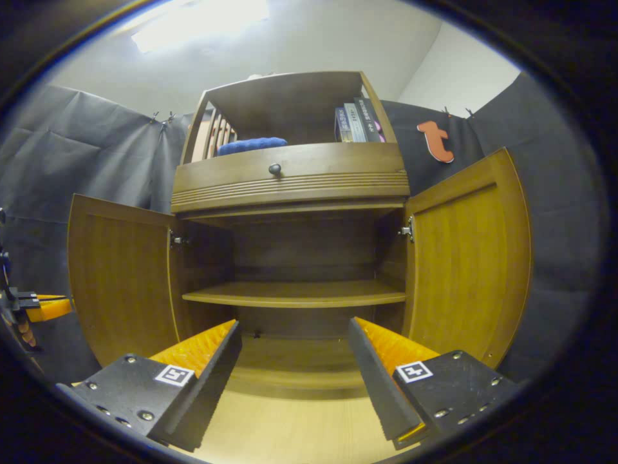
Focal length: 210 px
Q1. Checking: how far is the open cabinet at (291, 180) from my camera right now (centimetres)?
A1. 41.5 centimetres

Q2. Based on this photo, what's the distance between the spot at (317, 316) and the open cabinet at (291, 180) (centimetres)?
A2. 64.3 centimetres

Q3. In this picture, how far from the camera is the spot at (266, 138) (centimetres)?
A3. 47.8 centimetres

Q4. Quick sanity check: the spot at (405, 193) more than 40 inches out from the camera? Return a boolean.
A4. false

